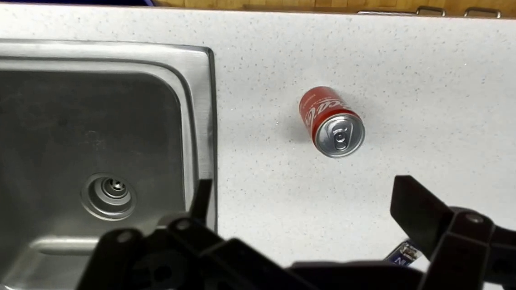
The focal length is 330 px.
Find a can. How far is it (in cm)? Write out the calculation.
Location: (335, 125)
Edges: (312, 139), (347, 105)
Apparent size = √((347 − 312)² + (139 − 105)²) = 49 px
True size ≈ 5.6 cm
Depth = focal length × true size ÷ apparent size = 330 × 5.6 ÷ 49 = 37.7 cm
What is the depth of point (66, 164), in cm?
63.7
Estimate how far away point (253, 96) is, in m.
0.453
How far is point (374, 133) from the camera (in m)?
0.480
